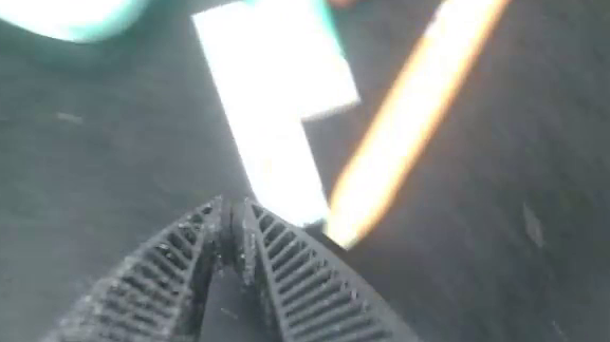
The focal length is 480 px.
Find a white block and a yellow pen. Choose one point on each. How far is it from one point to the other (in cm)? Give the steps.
White block: at (272, 103), depth ≈ 14.4 cm
Yellow pen: at (430, 82), depth ≈ 15.3 cm
Gap across the image ≈ 5.1 cm
Depth gap = 15.3 − 14.4 = 0.9 cm
Straight-line distance = √(gap across the image² + depth gap²) = √(5.1² + 0.9²) = 5.2 cm
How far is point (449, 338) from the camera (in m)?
0.150
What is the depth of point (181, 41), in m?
0.151
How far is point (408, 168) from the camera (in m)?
0.156
